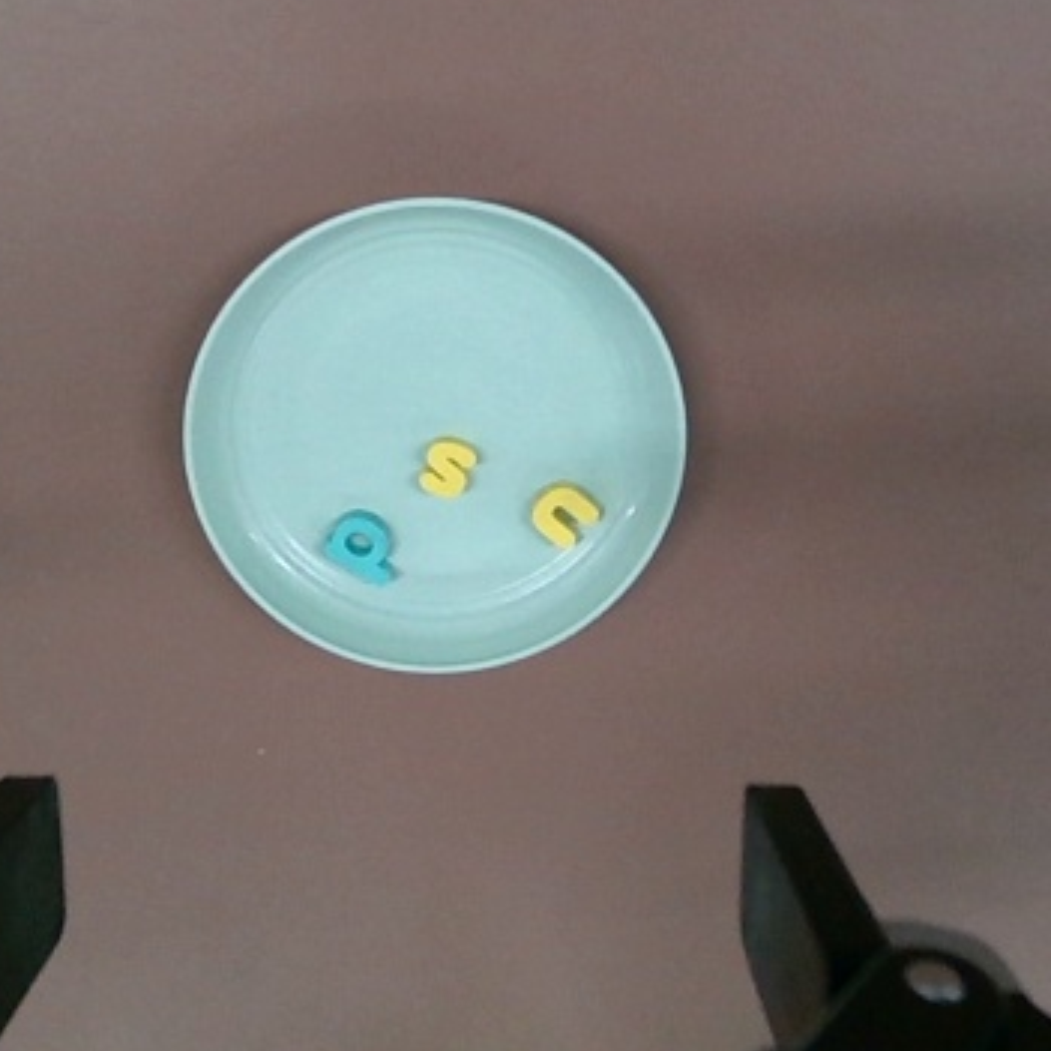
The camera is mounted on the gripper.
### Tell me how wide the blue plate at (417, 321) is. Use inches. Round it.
Looks like 8 inches.

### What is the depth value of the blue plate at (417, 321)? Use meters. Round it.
About 0.47 meters.

